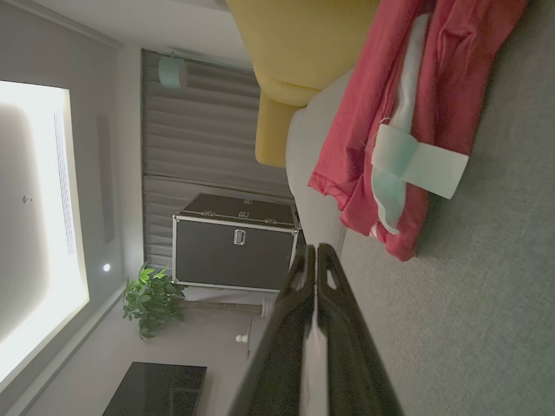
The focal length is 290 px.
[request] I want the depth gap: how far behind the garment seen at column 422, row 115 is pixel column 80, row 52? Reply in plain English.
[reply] 2.71 m more distance.
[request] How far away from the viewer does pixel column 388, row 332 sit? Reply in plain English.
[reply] Close to 0.22 m.
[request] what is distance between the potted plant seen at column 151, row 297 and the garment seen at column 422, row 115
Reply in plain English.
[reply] That's roughly 3.53 m.
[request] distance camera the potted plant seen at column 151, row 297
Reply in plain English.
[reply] That's 3.21 m.
